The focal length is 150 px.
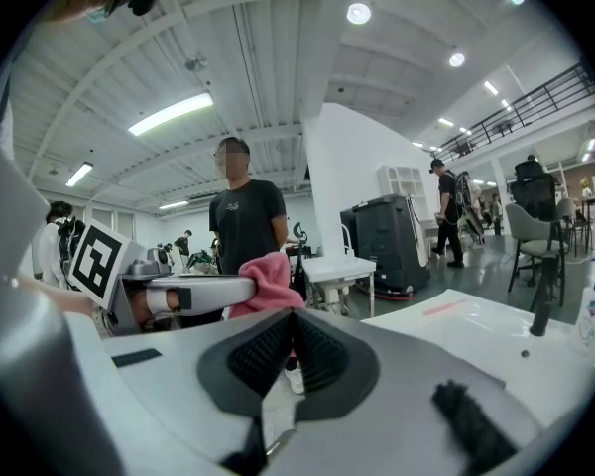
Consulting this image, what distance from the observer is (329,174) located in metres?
1.692

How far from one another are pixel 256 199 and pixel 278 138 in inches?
76.71

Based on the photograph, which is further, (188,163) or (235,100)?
(188,163)

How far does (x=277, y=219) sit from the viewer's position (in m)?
0.816

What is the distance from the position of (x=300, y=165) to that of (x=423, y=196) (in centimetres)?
269.6

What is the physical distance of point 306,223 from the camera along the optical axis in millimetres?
4482

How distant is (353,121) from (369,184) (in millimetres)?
1489

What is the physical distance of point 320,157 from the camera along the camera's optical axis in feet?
5.536

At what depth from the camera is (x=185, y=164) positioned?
2533 millimetres

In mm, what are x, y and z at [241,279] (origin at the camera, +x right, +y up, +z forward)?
(-56, -41, 142)

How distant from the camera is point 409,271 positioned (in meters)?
1.232

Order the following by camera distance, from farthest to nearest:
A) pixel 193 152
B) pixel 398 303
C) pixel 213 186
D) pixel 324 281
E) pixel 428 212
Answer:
1. pixel 213 186
2. pixel 428 212
3. pixel 193 152
4. pixel 398 303
5. pixel 324 281

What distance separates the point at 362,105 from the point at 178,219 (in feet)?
26.202

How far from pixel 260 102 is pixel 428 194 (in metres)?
3.675

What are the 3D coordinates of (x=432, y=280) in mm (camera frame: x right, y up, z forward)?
(1644, -521, 1414)

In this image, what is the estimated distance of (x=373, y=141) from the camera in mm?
2583

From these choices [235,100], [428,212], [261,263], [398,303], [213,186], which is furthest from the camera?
[213,186]

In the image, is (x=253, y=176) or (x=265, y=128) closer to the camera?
(x=265, y=128)

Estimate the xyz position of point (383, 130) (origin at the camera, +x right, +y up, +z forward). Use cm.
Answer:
(193.6, 242.0, 264.3)

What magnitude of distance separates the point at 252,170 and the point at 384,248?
3394 millimetres

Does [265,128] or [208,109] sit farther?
[265,128]

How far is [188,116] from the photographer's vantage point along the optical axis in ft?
4.734

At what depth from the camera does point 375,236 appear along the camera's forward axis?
142.2 centimetres
